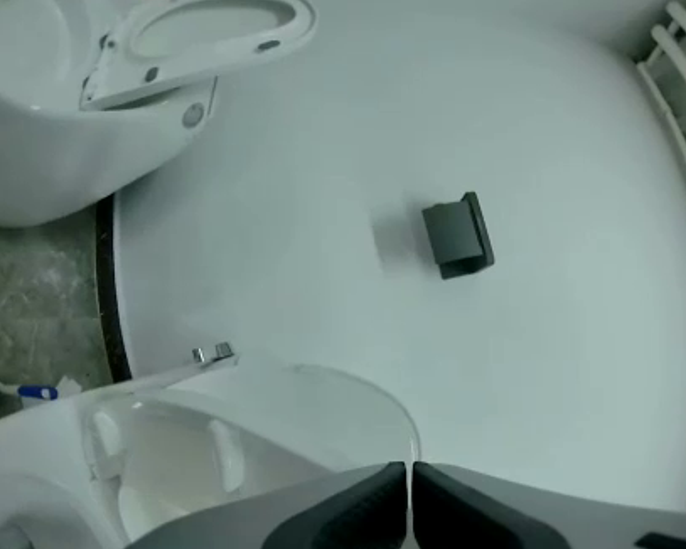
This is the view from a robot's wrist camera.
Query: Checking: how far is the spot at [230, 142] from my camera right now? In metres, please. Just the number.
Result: 0.731
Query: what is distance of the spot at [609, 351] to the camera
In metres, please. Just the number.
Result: 0.498
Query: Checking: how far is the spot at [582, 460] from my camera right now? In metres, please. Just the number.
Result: 0.430
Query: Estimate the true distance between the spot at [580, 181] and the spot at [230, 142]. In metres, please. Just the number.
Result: 1.077
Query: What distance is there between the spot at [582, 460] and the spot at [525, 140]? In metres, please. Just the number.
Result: 1.062
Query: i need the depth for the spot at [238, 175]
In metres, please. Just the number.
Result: 0.705
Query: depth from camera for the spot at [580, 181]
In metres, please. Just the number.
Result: 0.613
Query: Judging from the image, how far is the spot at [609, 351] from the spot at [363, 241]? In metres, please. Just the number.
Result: 0.834
